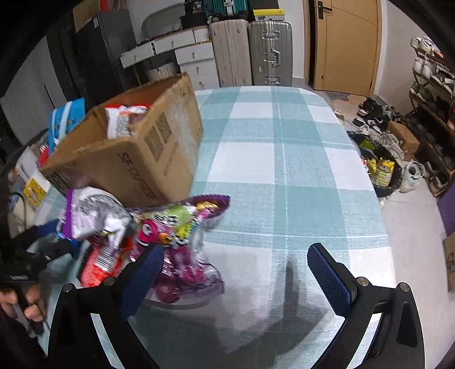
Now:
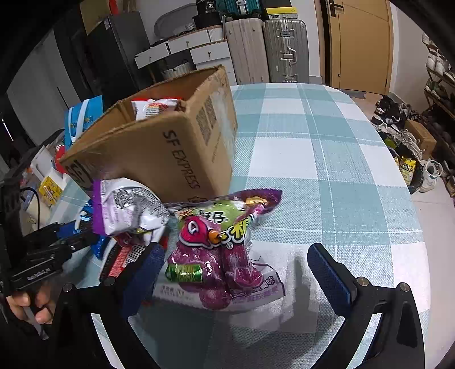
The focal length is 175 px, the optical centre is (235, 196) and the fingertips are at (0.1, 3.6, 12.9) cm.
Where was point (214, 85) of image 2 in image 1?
[170, 98]
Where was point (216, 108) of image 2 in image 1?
[172, 120]
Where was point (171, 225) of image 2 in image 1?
[133, 226]
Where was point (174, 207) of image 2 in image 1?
[134, 212]
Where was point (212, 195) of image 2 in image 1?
[166, 201]
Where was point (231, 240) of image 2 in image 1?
[176, 242]
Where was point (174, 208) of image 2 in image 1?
[134, 212]
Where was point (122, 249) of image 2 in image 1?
[94, 249]
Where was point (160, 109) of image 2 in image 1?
[130, 118]
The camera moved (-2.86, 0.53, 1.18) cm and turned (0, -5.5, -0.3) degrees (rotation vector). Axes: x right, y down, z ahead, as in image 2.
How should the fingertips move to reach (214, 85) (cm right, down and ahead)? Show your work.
Match in image 1: (170, 98)
Lens distortion: too large to triangulate
Depth by eye ≈ 13.8 cm
Right of the camera ≈ -2.0 cm
Down from the camera ≈ -10.4 cm
Offset = (right, down, depth) - fingertips = (-2.0, -10.4, 13.8) - (0.1, 3.6, 12.9) = (-2.1, -14.0, 0.9) cm
Between the fingers? no
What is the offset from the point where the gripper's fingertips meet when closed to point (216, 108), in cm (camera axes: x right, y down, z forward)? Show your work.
Match in image 1: (172, 120)
Lens distortion: too large to triangulate
Depth by eye ≈ 14.4 cm
Right of the camera ≈ -1.7 cm
Down from the camera ≈ -8.1 cm
Offset = (right, down, depth) - fingertips = (-1.7, -8.1, 14.4) - (0.1, 3.6, 12.9) = (-1.8, -11.7, 1.5) cm
Between the fingers? no
